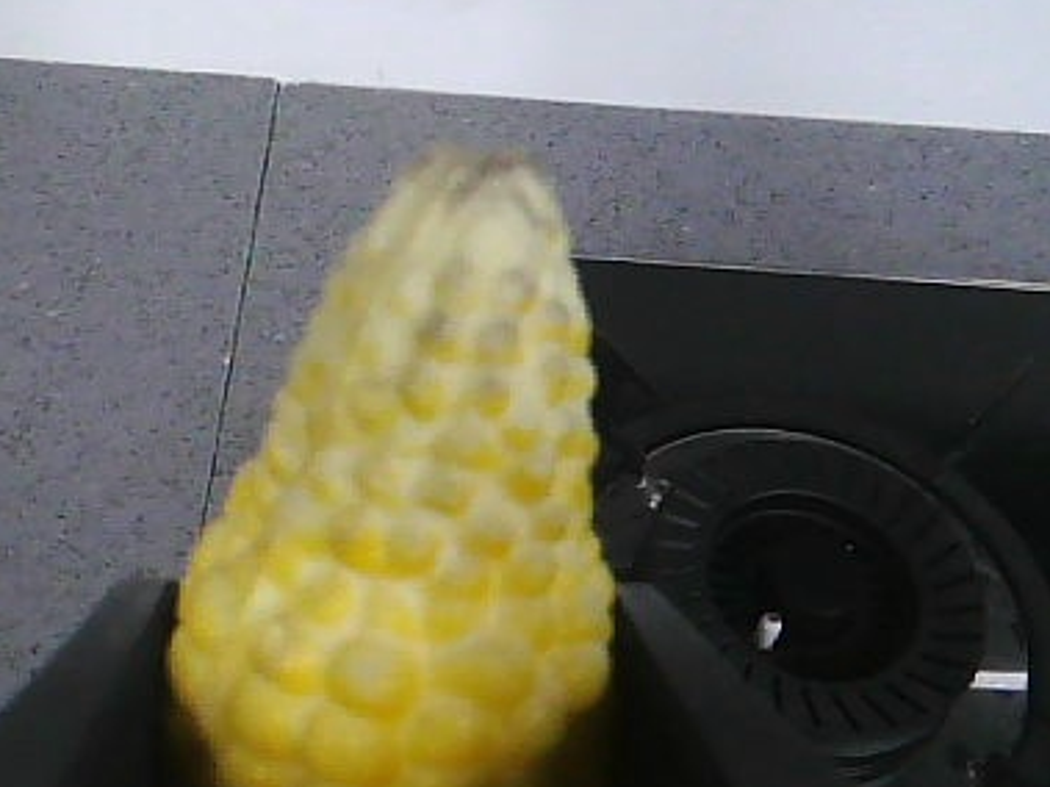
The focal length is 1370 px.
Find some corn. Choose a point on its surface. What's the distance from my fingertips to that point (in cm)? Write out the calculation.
Where the fingertips would meet: at (392, 679), depth ≈ 12.0 cm
Corn: at (386, 649), depth ≈ 9.4 cm
Forward = object depth − fingertip depth = 9.4 − 12.0 = -2.6 cm
Right of the fingertips ≈ 0.0 cm
Down from the fingertips ≈ -0.9 cm
Distance = √(forward² + right² + down²) = √((-2.6)² + 0.0² + (-0.9)²) = 2.8 cm
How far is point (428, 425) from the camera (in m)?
0.096
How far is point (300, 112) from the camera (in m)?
0.646
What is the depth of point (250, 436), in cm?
52.5
